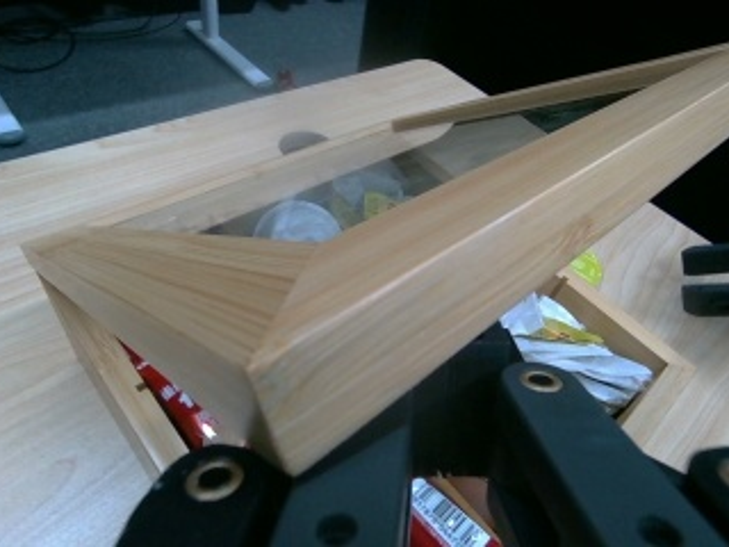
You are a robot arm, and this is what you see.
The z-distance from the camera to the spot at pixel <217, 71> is 170.6 centimetres.
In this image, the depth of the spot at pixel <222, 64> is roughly 174.3 centimetres.
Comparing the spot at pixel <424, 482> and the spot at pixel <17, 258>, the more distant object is the spot at pixel <17, 258>.
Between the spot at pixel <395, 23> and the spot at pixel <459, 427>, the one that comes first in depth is the spot at pixel <459, 427>.
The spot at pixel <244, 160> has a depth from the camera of 41.1 centimetres.
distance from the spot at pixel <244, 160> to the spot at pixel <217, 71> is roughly 148.4 centimetres
